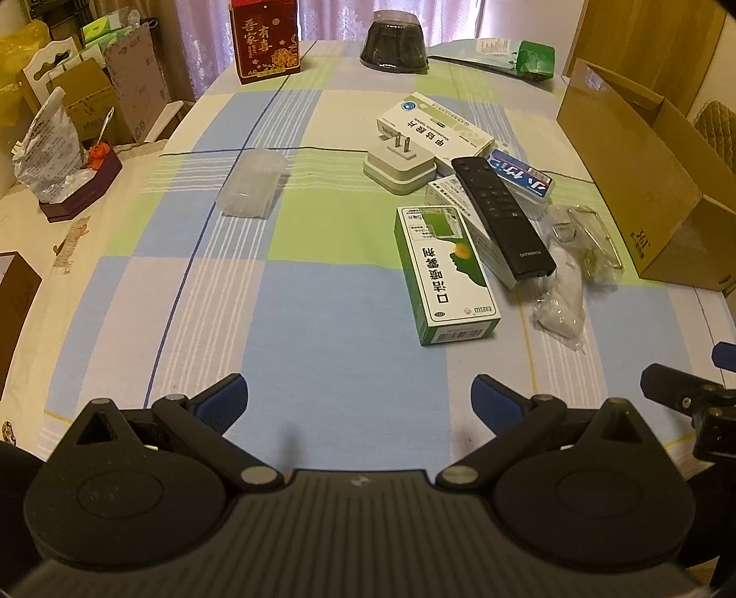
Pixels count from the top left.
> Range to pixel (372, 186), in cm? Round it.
Somewhere near 34 cm.
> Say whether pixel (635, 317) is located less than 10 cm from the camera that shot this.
nope
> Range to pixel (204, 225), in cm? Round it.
Depth: 31 cm.
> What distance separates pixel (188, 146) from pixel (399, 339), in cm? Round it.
Somewhere around 37 cm.
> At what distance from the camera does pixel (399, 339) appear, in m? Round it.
Somewhere near 0.25 m.
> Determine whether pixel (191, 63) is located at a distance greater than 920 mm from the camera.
yep
